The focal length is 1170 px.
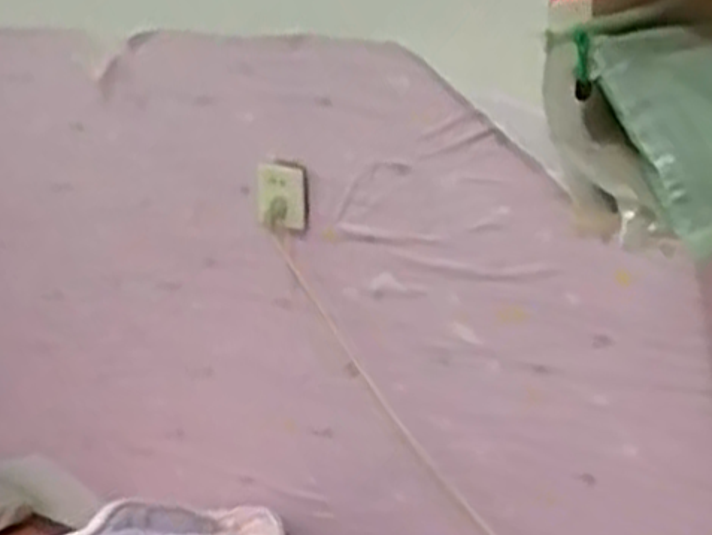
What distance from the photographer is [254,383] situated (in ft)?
6.005

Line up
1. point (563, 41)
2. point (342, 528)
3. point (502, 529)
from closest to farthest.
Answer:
point (563, 41)
point (502, 529)
point (342, 528)

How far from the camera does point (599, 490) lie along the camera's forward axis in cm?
145.2

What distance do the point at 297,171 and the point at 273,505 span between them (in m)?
0.552

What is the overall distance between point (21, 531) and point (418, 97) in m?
1.170

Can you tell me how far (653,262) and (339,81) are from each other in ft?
1.573

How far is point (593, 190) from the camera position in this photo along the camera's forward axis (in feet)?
3.405

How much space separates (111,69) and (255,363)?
50.4cm

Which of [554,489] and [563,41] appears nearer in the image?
[563,41]

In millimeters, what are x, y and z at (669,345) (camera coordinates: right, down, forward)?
(360, 90, 1356)

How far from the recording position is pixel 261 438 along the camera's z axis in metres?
1.843

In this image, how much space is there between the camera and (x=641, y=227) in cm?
100.8

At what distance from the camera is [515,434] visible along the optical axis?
59.56 inches

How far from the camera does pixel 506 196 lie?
1420 mm

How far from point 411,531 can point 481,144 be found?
1.918ft

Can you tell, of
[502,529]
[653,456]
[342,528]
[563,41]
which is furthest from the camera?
[342,528]

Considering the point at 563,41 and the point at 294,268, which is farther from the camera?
the point at 294,268

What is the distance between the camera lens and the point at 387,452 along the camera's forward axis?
1656 millimetres

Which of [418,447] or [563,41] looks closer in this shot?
[563,41]

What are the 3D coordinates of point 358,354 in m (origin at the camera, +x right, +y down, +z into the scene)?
(0.004, 0.121, 1.626)

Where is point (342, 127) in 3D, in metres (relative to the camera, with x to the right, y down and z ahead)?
(-0.018, -0.188, 1.573)

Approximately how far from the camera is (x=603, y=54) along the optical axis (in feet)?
3.335

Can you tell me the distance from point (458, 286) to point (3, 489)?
1130 mm
